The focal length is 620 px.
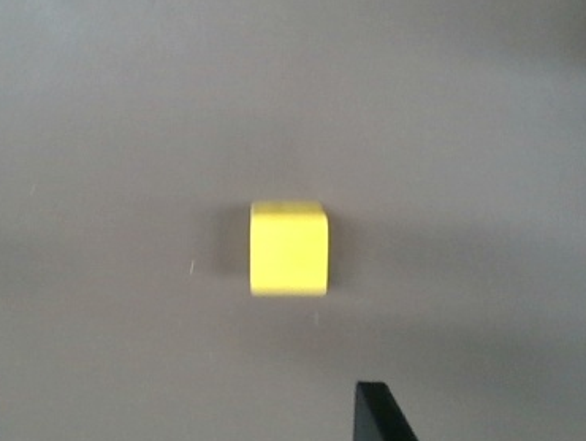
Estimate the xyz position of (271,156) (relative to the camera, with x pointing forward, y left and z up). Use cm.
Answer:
(43.1, 1.6, 4.5)

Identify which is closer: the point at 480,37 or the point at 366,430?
the point at 366,430

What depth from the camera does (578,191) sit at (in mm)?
442

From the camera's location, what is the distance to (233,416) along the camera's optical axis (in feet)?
1.537

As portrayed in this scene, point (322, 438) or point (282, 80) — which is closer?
point (282, 80)

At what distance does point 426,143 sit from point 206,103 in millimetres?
154

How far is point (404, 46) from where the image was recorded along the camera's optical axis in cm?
41.8

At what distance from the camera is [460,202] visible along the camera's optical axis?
17.36 inches

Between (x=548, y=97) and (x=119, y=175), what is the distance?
0.985ft

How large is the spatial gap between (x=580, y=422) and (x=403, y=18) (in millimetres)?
314

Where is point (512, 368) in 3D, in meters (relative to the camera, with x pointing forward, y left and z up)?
(0.466, -0.155, -0.105)

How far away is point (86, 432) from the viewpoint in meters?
0.468

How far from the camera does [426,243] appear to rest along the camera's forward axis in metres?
0.446

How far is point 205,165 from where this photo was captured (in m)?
0.430

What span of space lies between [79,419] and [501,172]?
359 millimetres

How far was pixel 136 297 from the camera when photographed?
0.448m

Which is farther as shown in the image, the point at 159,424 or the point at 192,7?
the point at 159,424

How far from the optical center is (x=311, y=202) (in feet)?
1.436

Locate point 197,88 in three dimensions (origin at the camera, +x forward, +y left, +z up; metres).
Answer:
(0.419, 0.067, 0.093)

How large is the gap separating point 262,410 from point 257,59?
0.842 feet

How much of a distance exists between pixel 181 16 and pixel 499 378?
34.2 centimetres

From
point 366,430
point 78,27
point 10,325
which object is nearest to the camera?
point 366,430

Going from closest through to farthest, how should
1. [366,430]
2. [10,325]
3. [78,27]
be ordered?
1. [366,430]
2. [78,27]
3. [10,325]
